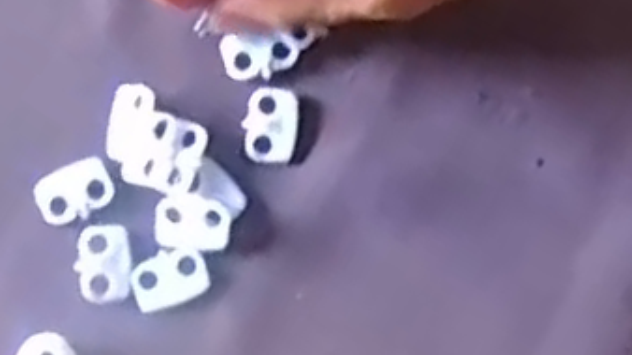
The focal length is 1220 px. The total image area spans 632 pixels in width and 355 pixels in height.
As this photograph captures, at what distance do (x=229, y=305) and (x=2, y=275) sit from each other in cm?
5.7

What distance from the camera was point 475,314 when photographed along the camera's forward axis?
299mm

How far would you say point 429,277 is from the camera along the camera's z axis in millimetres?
301

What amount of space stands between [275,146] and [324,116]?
0.57 inches

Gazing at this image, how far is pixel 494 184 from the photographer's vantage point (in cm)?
30.2

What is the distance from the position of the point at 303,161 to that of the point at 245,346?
0.05 metres

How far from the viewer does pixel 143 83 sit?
0.30 metres

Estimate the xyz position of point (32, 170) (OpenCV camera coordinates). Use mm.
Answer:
(-71, -2, 305)

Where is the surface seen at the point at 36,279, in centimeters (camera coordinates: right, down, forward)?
(-6.9, 2.5, 30.1)

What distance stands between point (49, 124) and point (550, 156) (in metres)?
0.12

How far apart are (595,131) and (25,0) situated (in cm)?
14.8

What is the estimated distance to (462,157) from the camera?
30.3 cm

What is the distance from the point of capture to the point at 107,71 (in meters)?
0.31

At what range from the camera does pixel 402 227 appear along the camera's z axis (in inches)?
11.90

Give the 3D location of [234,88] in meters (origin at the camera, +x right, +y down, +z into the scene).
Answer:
(-0.021, -0.022, 0.307)

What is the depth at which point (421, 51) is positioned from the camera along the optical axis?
1.009 ft

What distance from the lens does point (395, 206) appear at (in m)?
0.30
